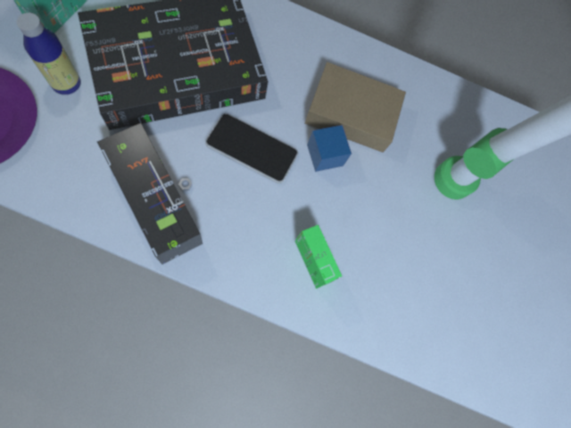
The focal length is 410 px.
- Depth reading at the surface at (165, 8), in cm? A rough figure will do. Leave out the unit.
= 73
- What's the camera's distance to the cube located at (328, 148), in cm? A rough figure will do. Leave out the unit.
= 70
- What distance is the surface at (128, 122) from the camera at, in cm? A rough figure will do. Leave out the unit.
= 71
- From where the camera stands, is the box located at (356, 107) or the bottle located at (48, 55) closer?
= bottle
